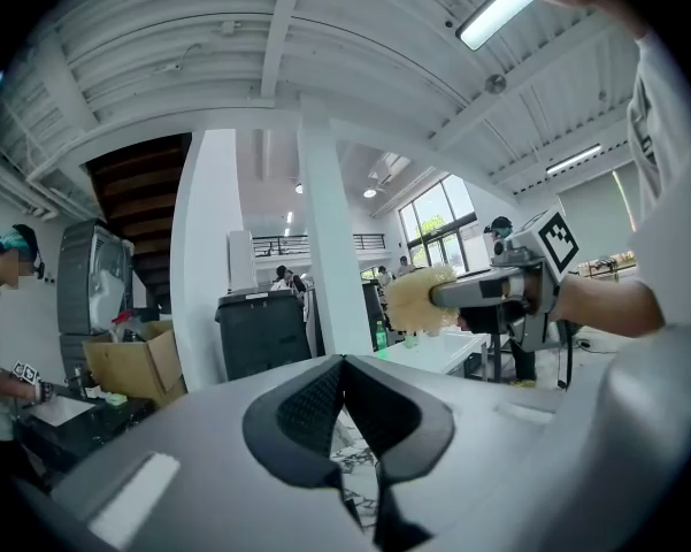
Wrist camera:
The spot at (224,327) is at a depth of 91.1 cm.
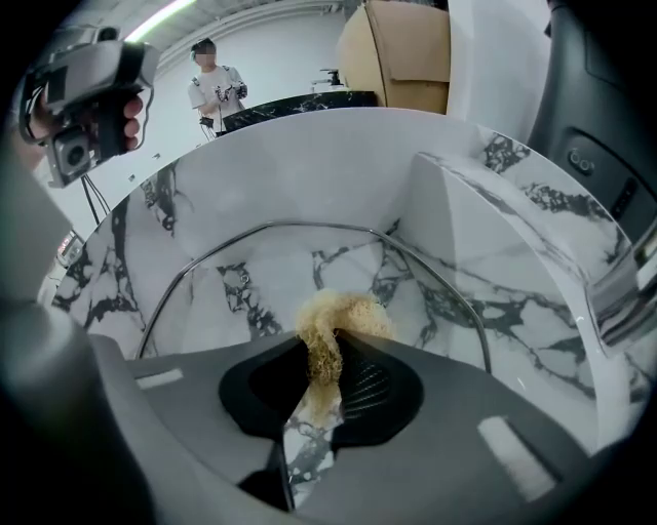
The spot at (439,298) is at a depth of 13.8 cm.
